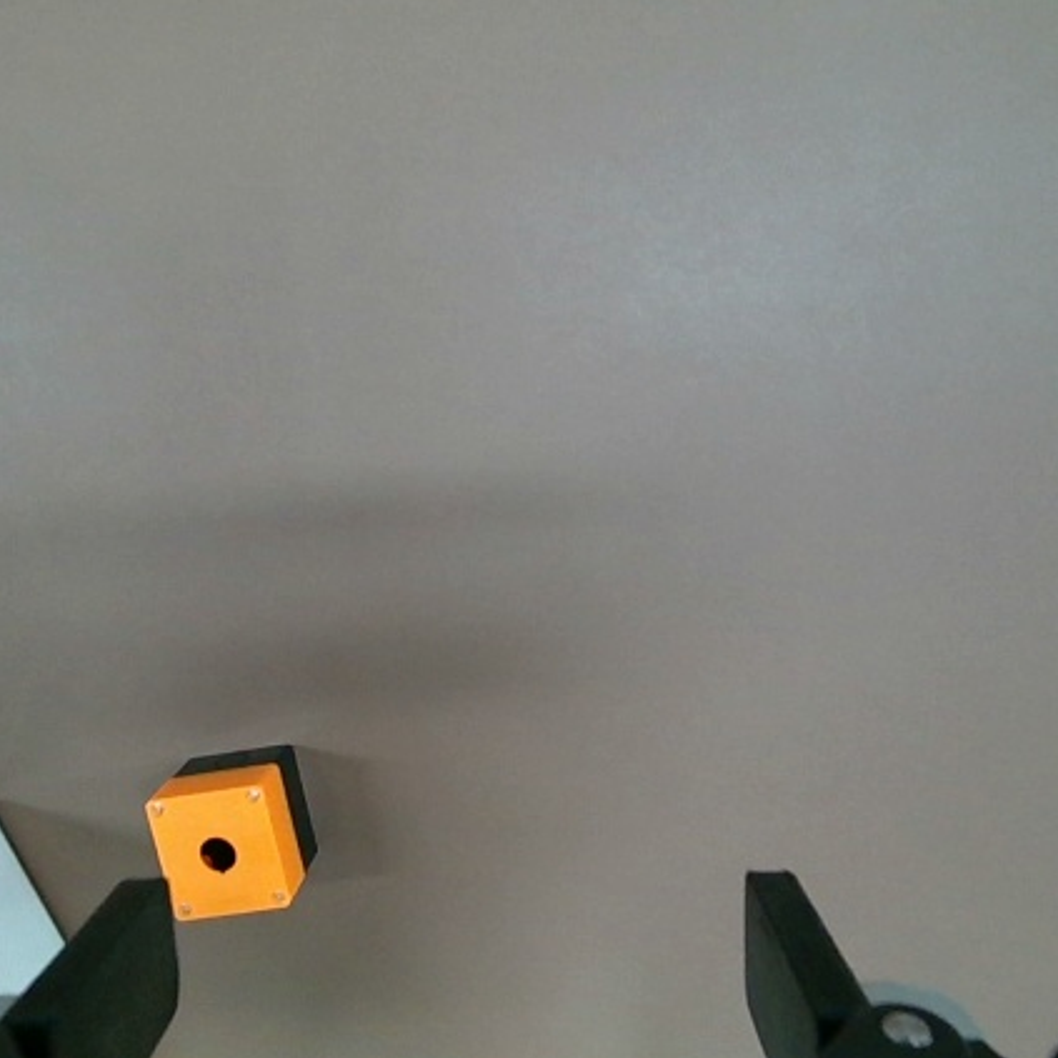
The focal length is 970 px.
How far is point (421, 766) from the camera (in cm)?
61.2
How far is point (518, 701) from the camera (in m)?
0.600
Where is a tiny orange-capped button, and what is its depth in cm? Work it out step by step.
Position in the image: (231, 821)
Opposite edges: (215, 756), (250, 912)
Span in the image = √((250 − 215)² + (912 − 756)²) = 160 px
Real span ≈ 9.7 cm
Distance from the camera = focal length × real span / span in the image = 970 × 9.7 / 160 = 58.8 cm
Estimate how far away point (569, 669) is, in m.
0.594
